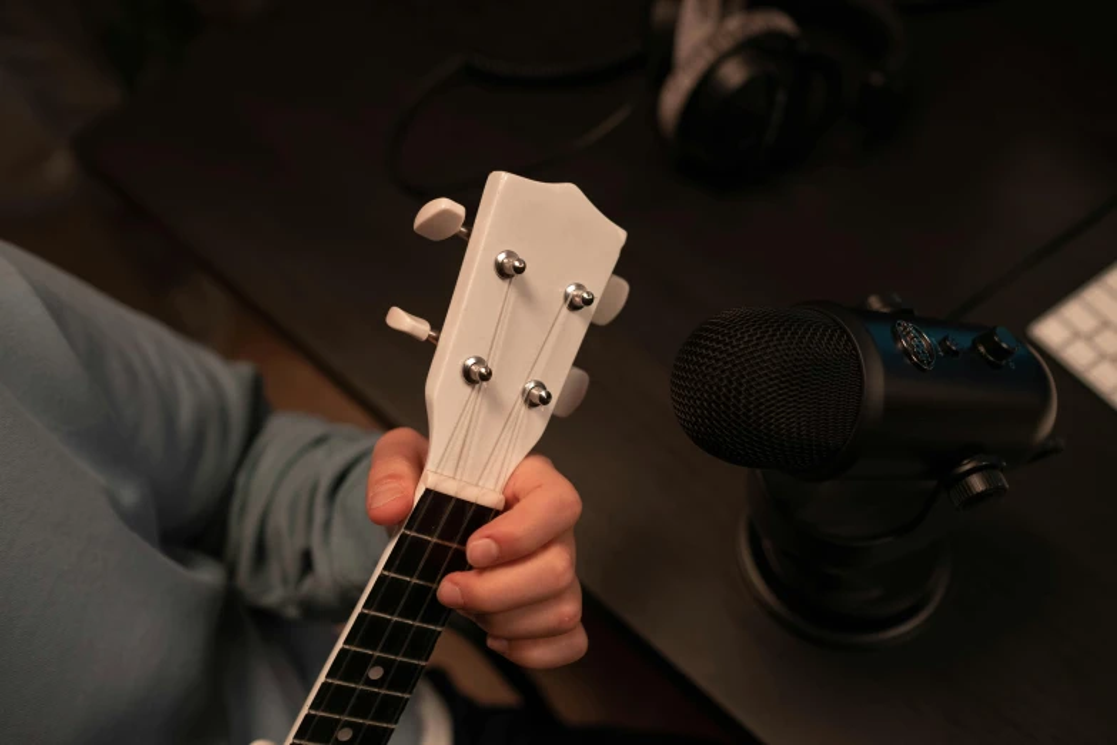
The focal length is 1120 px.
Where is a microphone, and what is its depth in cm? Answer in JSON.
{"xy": [859, 391], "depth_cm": 47.5}
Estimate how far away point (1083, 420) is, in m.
0.643
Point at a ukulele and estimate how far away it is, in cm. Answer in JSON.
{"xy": [472, 424], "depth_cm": 51.6}
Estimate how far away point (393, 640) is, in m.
0.532
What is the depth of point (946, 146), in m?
0.761
